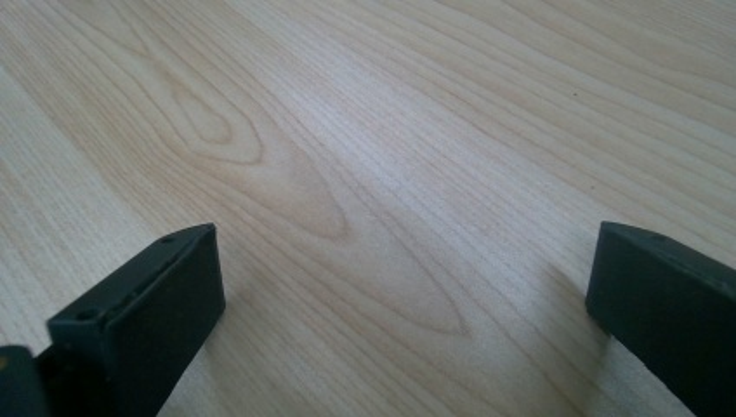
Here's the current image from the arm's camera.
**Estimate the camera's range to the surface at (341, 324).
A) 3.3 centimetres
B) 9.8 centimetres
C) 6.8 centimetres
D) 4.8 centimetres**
B)

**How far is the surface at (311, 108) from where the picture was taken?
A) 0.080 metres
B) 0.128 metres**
B)

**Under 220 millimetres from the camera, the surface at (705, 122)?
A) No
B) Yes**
B)

